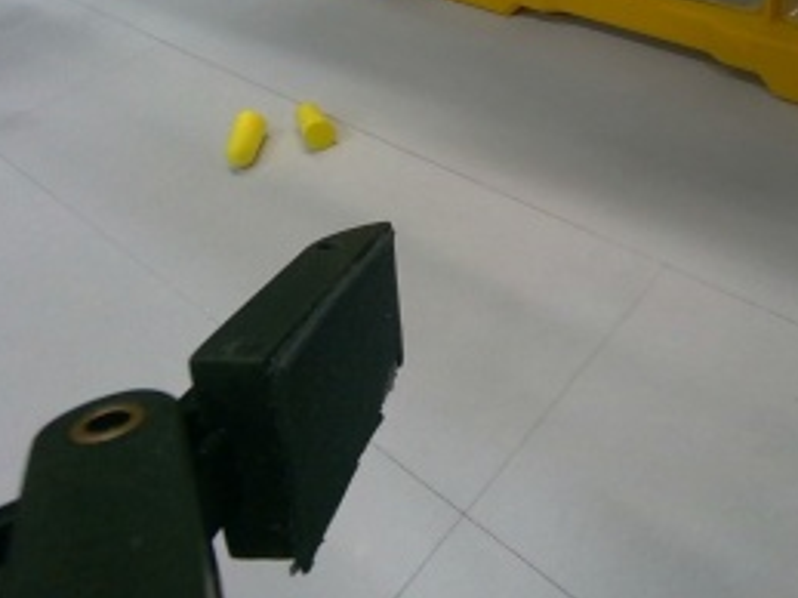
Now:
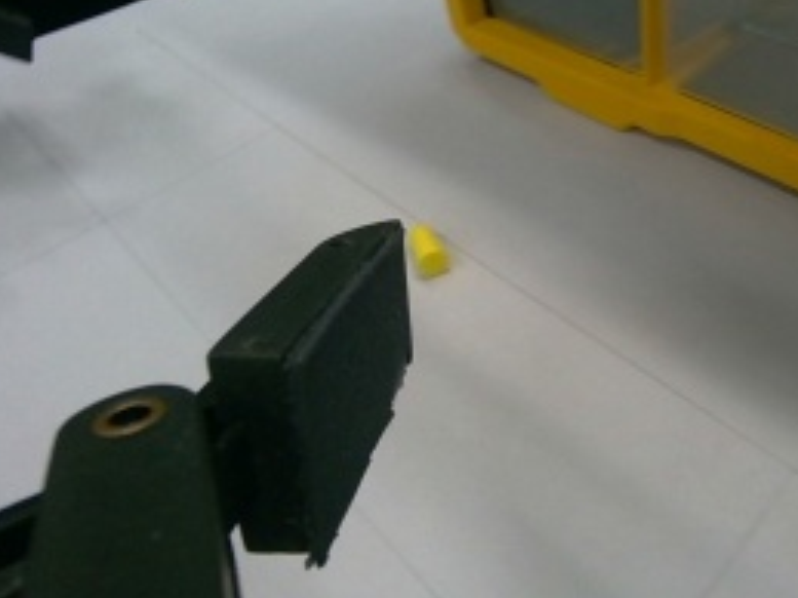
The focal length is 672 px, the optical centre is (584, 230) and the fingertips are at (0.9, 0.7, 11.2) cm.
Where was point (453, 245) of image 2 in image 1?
[341, 122]
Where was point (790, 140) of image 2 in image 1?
out of view
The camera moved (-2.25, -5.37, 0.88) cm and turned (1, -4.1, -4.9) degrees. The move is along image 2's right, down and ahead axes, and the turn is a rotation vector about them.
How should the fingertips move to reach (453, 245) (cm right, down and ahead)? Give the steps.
Match in image 1: (341, 122)
Lens distortion: small
With the camera's turn undone = (341, 122) rotated by (-1, 4.1, 4.9) degrees = (404, 118)
Parallax in y = 118 - 245 = -127 px
Pixels from centre = 118 - 230 = -112 px
Depth = (focal length · move down - pixels from centre · move ahead) / parallax = (672 · (-5.37) - (-112) · 0.88) / (-127) = (-3608.64 - (-98.56)) / (-127) = -3510.08 / (-127) = 27.6 cm
Right of the camera = (x - centre x) · depth / focal length = (453 - 584) · 27.6 / 672 = -5.4 cm
Down from the camera = (y - centre y) · depth / focal length = (245 - 230) · 27.6 / 672 = 0.6 cm
From the fingertips = (right, down, depth) - fingertips = (-5.4, 0.6, 27.6) - (0.9, 0.7, 11.2) = (-6.3, -0.1, 16.4) cm
Between the fingers? no
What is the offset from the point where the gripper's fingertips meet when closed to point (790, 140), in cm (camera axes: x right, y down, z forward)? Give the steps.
Match in image 1: out of view, so can't triangulate
Estimated depth ≈ 27.1 cm
Right of the camera = (x - centre x) · depth / focal length = (790 - 584) · 27.1 / 672 = 8.3 cm
Down from the camera = (y - centre y) · depth / focal length = (140 - 230) · 27.1 / 672 = -3.6 cm
From the fingertips = (right, down, depth) - fingertips = (8.3, -3.6, 27.1) - (0.9, 0.7, 11.2) = (7.4, -4.3, 15.9) cm
Between the fingers? no
